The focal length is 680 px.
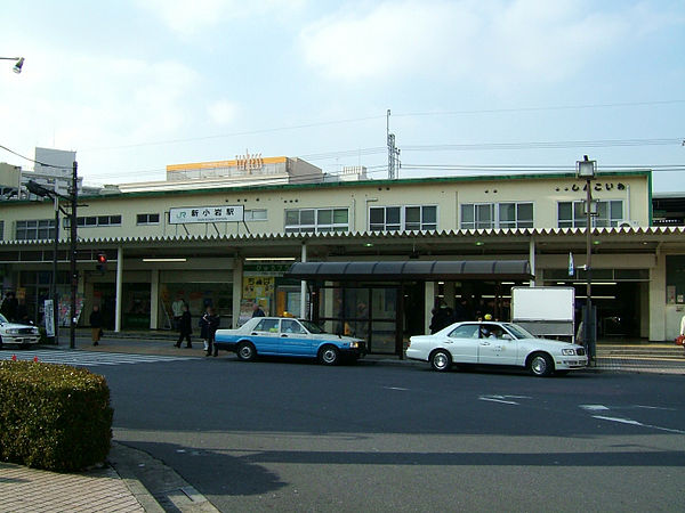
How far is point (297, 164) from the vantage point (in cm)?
7300

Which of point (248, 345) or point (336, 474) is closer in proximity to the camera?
point (336, 474)

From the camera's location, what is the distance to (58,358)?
21000 mm

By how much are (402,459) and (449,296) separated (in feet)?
73.4

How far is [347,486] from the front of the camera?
7008 millimetres

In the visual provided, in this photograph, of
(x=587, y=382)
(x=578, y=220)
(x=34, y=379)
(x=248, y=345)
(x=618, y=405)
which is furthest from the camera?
(x=578, y=220)

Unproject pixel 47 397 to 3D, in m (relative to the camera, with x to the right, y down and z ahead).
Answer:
(-3.01, 1.44, 6.95)

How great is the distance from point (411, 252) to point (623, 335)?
10.5m

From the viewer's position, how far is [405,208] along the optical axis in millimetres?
31641

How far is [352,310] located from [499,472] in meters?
16.3

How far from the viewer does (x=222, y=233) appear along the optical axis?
34656 millimetres

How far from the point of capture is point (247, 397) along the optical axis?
13188 mm

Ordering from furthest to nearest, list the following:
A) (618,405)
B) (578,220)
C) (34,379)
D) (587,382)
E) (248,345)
(578,220), (248,345), (587,382), (618,405), (34,379)

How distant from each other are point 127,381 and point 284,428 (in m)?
6.73

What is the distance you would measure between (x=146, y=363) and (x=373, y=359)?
7402 mm

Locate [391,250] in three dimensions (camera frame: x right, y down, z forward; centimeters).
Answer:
(214, -28, 3008)

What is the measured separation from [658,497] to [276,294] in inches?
1017

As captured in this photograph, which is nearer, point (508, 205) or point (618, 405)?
point (618, 405)

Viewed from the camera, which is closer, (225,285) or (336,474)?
(336,474)

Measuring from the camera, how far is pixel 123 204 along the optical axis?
122 feet

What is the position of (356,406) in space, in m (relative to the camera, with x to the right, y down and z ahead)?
(0.26, 2.71, 12.27)

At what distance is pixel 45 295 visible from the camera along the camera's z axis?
121ft

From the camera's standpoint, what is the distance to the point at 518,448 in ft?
28.8
